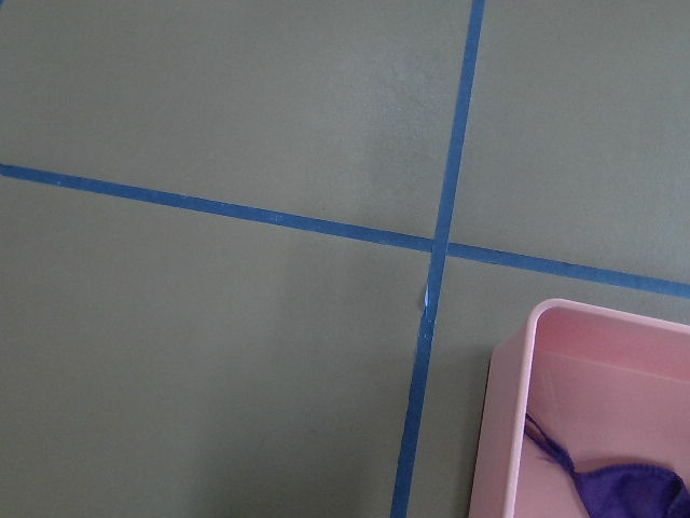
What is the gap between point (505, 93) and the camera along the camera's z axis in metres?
0.39

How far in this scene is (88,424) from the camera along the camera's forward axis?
32.7 cm

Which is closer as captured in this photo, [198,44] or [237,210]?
[237,210]

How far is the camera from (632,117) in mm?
377

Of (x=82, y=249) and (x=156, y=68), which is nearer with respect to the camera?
(x=82, y=249)

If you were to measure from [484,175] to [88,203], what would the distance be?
0.29 m

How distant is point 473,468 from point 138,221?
11.32 inches

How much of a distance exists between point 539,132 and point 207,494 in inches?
13.52

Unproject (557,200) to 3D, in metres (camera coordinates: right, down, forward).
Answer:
(0.153, -0.041, 0.361)

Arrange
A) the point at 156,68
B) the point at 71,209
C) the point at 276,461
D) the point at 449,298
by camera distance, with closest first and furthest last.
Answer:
1. the point at 276,461
2. the point at 449,298
3. the point at 71,209
4. the point at 156,68

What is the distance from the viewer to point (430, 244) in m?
0.35

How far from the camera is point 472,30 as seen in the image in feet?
1.31

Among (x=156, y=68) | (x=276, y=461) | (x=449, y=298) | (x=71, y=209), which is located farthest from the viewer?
(x=156, y=68)

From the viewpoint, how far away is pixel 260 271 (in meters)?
0.35

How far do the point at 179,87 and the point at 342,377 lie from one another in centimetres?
25.7

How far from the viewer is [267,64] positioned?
15.65 inches

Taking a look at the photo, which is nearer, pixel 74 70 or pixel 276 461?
pixel 276 461

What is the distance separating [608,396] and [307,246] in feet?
0.73

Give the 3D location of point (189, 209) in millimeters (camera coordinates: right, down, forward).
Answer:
(-116, -35, 367)

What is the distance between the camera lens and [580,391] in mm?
324

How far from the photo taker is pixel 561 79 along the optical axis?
38.7cm

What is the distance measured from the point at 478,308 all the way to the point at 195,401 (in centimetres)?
20.1

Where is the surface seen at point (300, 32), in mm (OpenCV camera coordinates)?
(-37, -182, 405)
